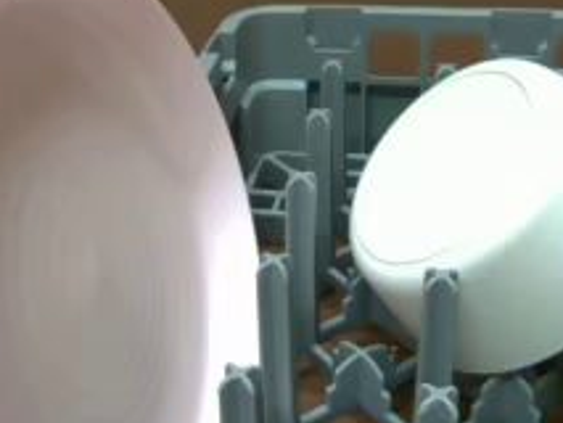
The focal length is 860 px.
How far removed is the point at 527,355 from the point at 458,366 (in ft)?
0.079

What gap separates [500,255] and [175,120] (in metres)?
0.121

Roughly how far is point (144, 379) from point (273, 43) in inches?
9.18

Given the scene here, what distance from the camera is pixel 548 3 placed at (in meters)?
0.568

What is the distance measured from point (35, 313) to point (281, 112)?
262mm

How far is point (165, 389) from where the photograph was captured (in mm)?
285

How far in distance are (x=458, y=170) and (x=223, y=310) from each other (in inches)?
3.95

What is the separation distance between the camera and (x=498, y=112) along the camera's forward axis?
0.299 m

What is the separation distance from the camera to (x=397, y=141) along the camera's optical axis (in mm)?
331

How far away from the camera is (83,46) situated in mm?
252

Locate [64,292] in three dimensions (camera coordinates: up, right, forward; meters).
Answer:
(-0.022, -0.061, 0.240)

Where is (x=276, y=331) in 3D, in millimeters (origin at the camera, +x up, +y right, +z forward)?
(-39, -2, 284)

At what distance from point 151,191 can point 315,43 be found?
0.617 feet

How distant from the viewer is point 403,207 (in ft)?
1.016

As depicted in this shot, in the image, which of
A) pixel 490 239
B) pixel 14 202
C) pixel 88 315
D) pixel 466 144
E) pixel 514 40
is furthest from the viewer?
pixel 514 40

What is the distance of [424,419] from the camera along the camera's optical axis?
222 millimetres

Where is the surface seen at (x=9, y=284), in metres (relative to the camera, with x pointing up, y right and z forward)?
(-0.018, -0.069, 0.216)

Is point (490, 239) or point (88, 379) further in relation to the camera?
point (490, 239)

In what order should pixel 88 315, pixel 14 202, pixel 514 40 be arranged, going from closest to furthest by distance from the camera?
pixel 14 202
pixel 88 315
pixel 514 40

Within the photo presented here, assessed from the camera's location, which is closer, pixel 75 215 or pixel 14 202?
pixel 14 202

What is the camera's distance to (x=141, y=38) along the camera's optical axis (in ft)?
0.917

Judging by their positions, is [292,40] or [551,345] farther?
[292,40]

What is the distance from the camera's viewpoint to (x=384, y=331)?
14.64 inches
